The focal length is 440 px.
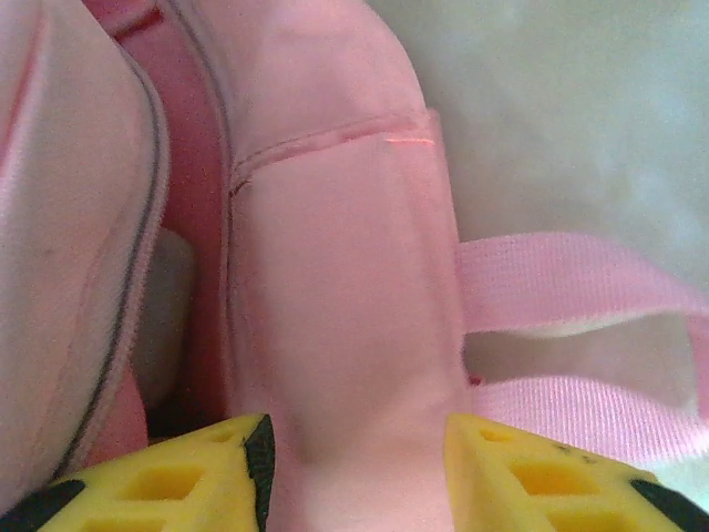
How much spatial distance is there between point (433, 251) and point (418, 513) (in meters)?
0.066

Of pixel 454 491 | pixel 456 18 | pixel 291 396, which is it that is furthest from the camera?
pixel 456 18

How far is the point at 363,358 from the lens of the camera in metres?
0.111

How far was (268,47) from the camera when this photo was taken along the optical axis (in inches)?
4.95

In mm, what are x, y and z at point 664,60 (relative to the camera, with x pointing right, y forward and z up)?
(78, 108, 53)

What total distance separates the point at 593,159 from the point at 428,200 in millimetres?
47

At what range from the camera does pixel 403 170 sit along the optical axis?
0.116m

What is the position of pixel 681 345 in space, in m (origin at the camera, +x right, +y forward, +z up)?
(0.086, 0.113, -0.020)

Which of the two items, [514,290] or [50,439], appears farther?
[514,290]

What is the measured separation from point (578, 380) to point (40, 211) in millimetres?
130

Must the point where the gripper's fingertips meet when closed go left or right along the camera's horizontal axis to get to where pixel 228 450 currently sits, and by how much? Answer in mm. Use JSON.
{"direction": "left", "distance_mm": 22}

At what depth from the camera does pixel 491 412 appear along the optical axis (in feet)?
0.395

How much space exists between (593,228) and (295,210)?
83 mm

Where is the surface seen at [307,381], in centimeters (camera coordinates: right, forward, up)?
(-1.2, 11.1, -2.8)

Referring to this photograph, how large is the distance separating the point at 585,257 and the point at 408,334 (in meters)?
0.054

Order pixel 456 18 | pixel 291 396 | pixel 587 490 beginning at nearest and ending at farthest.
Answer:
1. pixel 587 490
2. pixel 291 396
3. pixel 456 18

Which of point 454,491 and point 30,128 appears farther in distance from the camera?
point 454,491

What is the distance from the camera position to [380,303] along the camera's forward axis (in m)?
0.111

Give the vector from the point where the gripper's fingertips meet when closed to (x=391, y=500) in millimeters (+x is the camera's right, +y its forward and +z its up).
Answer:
(9, 15, -22)

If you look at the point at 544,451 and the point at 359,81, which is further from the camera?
the point at 359,81

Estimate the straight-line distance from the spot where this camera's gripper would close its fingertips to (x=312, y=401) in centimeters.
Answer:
2.1

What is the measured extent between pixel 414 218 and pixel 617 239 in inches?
2.22

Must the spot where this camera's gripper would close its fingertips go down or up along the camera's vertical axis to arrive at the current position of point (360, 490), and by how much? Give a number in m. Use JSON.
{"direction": "down", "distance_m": 0.020}

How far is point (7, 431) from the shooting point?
0.061m

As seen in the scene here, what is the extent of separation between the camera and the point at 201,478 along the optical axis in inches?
2.64

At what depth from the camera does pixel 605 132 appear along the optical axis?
0.382 ft

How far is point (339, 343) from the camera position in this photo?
0.363 feet
